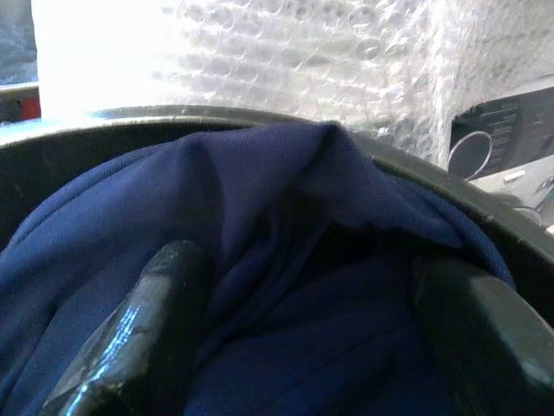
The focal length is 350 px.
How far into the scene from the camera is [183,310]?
3.01 inches

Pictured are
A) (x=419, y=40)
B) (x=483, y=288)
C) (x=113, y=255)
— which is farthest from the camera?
(x=419, y=40)

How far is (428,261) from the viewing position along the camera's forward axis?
9.0cm

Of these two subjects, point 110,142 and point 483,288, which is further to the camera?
point 110,142

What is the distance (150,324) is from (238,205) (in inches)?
1.40

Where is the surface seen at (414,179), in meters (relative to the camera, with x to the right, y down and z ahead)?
(0.038, -0.008, 0.101)

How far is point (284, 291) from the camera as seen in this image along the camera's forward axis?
104 mm

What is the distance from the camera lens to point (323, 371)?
0.095m

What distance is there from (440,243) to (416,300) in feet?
0.056

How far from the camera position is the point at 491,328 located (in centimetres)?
6.4

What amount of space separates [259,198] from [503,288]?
57mm

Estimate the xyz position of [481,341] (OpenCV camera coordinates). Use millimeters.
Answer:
(38, 25, 66)

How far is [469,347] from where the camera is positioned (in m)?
0.070

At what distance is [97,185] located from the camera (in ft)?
0.305

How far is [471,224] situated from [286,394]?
6.4cm

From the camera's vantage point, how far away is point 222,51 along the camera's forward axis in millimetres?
117

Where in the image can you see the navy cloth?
(286, 198)

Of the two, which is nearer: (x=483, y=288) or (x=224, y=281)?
(x=483, y=288)
